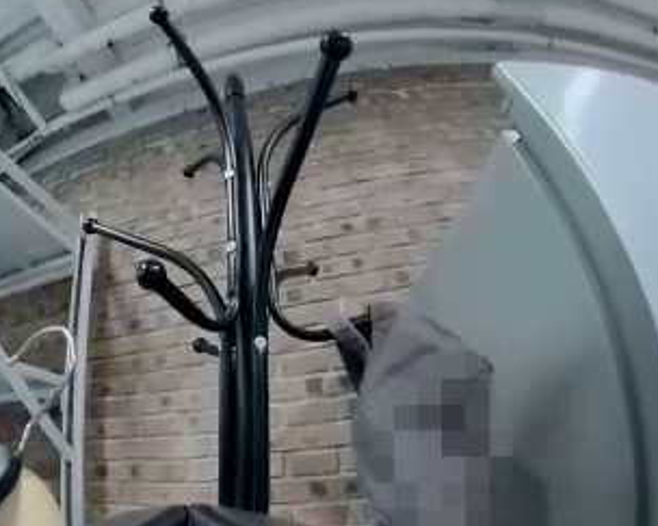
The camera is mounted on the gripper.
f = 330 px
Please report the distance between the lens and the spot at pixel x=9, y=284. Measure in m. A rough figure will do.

Roughly 0.79 m.

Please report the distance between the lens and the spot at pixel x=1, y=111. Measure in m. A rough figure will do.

Roughly 1.02 m.

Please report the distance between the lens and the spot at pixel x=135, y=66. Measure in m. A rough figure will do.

Roughly 1.02 m.

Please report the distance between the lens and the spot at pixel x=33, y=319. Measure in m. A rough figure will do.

Roughly 0.80 m.

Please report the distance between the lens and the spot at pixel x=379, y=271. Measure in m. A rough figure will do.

Roughly 0.93 m.

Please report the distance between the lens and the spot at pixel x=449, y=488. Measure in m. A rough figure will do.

Roughly 0.22 m.

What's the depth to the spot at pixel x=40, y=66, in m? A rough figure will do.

Roughly 0.87 m.

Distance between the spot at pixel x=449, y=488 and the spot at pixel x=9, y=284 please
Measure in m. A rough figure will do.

Roughly 1.33 m.

